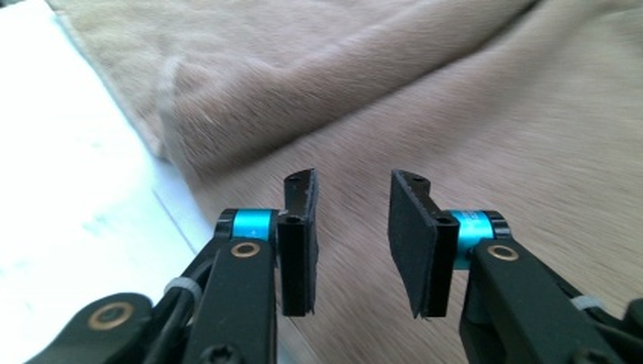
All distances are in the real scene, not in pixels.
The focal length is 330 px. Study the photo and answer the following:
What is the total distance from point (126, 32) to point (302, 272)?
0.270m

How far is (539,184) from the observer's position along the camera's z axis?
159 millimetres

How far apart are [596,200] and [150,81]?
0.262 m

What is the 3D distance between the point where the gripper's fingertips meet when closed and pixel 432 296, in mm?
45

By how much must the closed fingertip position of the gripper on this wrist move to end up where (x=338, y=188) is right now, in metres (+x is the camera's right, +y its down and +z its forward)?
(-0.001, -0.004, 0.045)

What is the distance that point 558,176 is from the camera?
0.161 m

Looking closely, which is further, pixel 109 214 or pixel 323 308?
pixel 109 214

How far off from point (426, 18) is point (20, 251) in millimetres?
250

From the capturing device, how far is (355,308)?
0.129m

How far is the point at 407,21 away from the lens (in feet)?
0.669

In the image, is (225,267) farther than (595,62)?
No

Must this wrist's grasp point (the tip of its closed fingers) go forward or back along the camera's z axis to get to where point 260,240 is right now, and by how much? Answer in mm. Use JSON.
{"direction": "back", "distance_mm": 40}

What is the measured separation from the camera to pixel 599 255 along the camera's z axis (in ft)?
0.451

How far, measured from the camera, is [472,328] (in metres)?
0.072

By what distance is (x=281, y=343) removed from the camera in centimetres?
12.3

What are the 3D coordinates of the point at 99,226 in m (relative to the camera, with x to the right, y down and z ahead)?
(-0.106, 0.021, 0.155)

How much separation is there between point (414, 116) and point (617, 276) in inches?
4.47

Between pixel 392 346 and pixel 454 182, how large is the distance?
0.268ft

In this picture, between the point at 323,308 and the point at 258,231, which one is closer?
the point at 258,231

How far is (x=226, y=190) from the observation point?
0.161 metres

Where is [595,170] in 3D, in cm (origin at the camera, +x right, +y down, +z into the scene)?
(13.6, -0.6, 16.2)

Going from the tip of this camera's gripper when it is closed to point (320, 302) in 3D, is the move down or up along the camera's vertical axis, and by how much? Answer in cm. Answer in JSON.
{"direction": "down", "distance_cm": 4.0}

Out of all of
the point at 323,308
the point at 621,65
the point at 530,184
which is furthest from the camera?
the point at 621,65

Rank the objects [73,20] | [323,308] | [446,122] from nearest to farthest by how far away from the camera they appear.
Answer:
[323,308] → [446,122] → [73,20]

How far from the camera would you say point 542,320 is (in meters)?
0.053

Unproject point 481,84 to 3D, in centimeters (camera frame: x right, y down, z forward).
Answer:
(9.6, -5.9, 19.7)

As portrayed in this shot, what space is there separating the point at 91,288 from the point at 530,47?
0.282 metres
